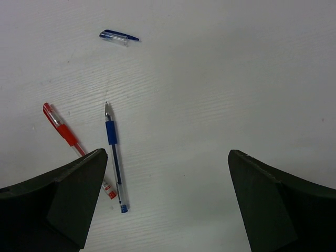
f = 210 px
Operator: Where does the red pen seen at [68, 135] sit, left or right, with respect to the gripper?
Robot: left
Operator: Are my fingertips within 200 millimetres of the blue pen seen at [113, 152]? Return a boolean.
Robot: true
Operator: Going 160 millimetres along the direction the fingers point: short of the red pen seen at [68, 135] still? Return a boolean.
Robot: false
